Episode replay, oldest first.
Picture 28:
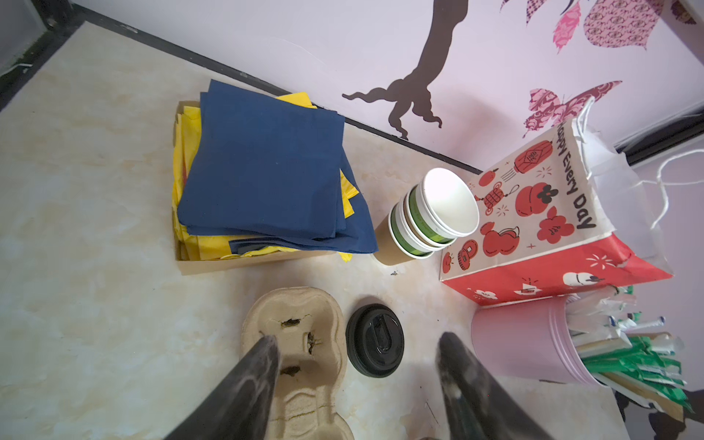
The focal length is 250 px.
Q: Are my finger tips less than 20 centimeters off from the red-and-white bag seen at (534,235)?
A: No
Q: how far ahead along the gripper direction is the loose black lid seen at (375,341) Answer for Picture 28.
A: 16.3 centimeters
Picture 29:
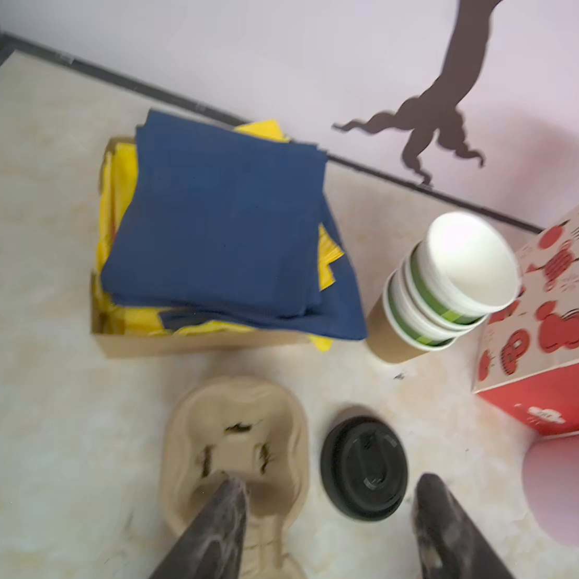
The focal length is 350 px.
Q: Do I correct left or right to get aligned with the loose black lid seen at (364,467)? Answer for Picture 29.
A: Right
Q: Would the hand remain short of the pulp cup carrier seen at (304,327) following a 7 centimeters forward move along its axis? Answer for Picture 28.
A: Yes
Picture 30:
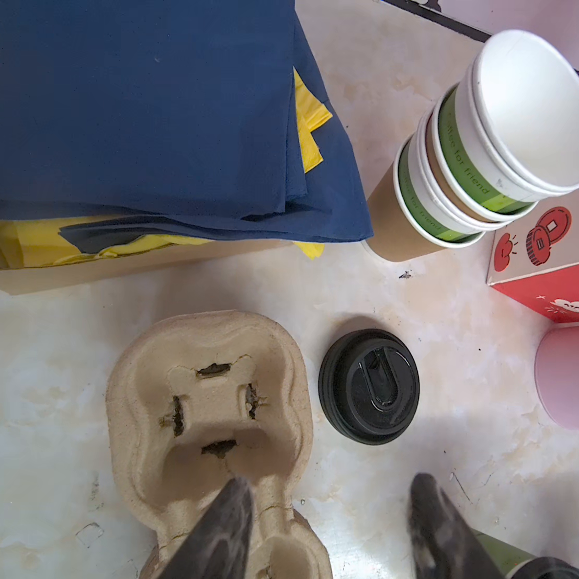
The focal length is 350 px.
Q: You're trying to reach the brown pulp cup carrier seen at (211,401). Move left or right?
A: Left
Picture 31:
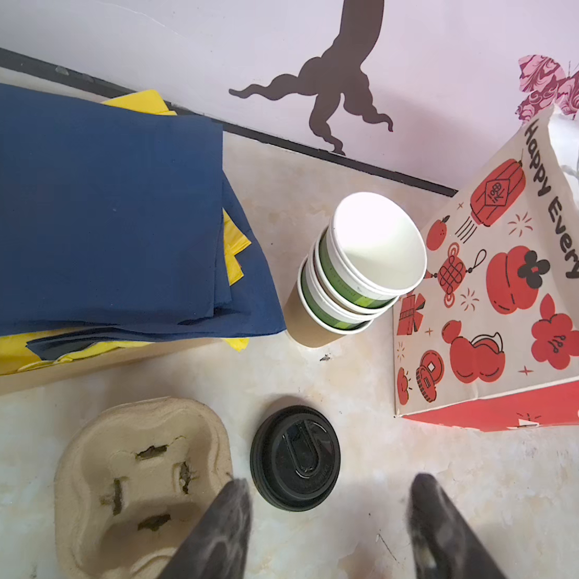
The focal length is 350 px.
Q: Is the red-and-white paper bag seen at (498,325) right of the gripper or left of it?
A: Right
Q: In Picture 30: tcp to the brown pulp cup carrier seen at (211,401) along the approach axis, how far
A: 11.8 centimeters
